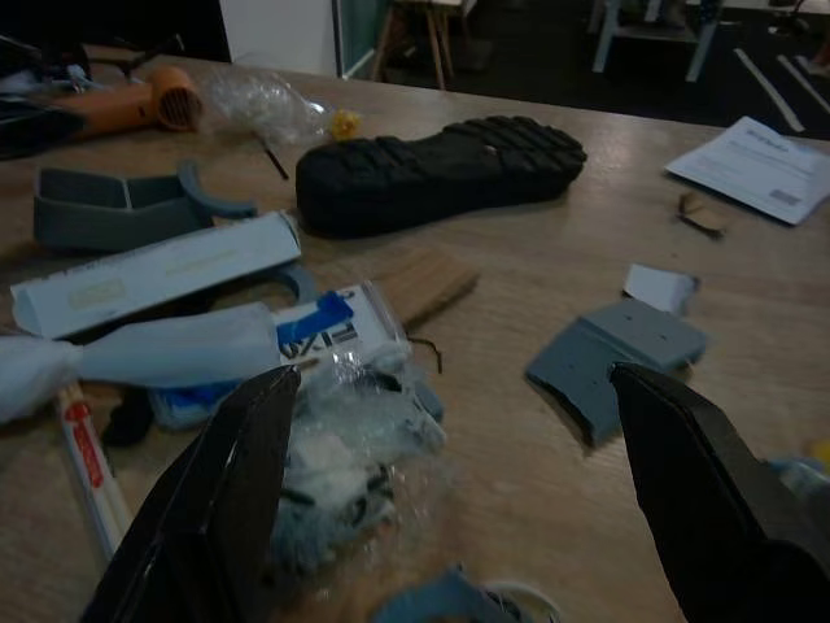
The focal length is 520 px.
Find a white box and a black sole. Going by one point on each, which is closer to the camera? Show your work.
White box: pixel (154, 274), depth ~ 25.5 cm
Black sole: pixel (436, 162), depth ~ 31.7 cm
Comparison: 25.5 < 31.7
Answer: white box
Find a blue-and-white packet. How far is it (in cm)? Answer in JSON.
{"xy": [306, 340], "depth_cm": 22.7}
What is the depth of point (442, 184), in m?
0.32
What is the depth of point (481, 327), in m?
0.26
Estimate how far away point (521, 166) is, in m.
0.33
